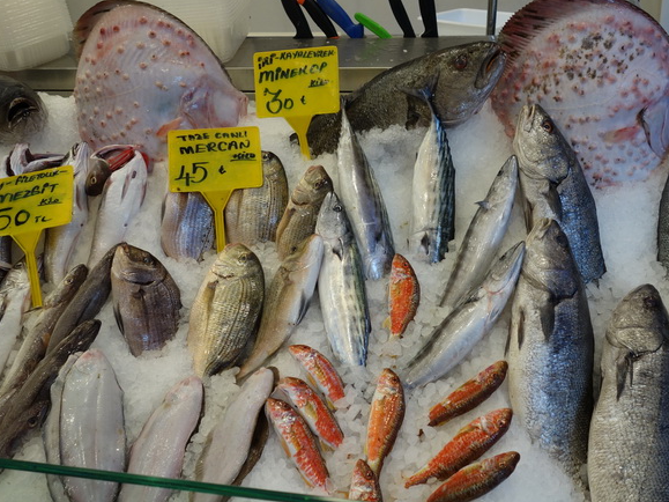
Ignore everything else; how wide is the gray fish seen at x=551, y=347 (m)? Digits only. 0.11
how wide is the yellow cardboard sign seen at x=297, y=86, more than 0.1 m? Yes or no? yes
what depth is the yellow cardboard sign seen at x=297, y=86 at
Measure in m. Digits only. 1.46
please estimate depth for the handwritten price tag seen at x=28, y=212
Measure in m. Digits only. 1.39
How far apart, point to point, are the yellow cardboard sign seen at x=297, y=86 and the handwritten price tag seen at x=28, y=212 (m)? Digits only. 0.47
